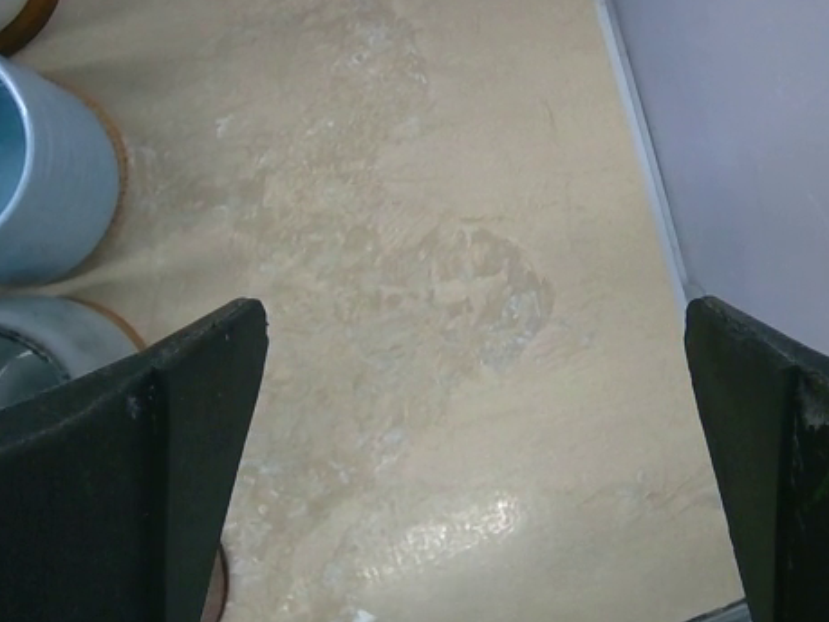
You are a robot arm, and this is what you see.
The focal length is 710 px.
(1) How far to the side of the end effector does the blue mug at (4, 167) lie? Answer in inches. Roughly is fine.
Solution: 9 in left.
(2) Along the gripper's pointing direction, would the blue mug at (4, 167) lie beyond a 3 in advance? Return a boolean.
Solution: True
